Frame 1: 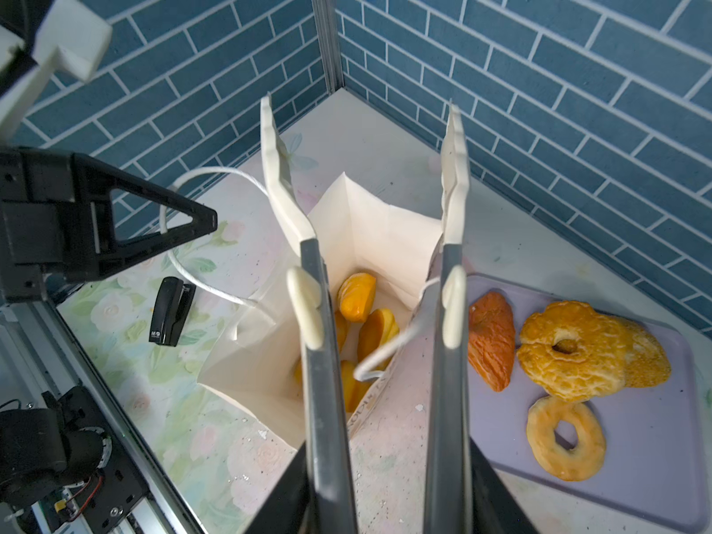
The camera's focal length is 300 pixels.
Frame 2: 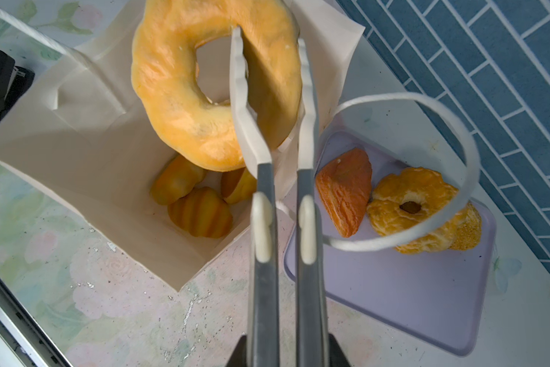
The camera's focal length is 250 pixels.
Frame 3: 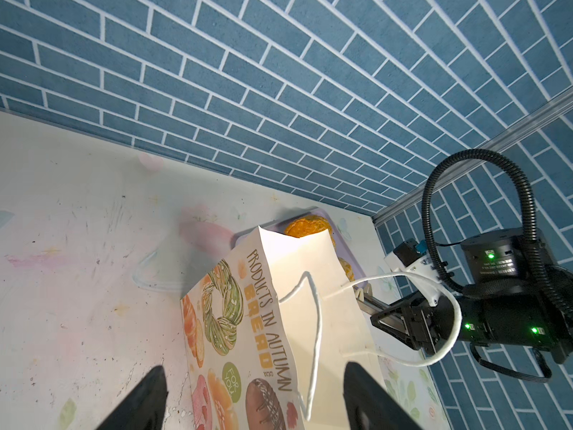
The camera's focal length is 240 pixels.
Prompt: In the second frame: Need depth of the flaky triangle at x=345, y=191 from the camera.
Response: Close to 15.9 inches.

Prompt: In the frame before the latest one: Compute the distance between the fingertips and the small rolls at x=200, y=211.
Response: The small rolls at x=200, y=211 are 11.2 inches away.

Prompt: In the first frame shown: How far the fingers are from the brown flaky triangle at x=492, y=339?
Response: Around 15.7 inches, I'd say.

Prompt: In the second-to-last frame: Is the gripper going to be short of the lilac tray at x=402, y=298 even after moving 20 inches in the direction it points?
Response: no

